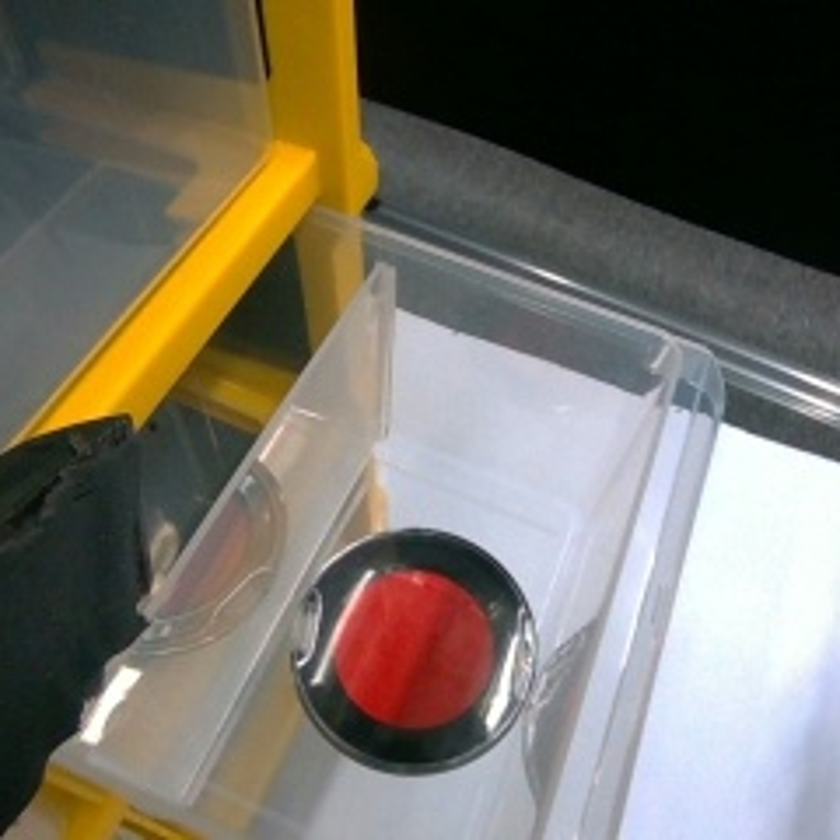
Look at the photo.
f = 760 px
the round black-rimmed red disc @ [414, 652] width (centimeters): 5.9
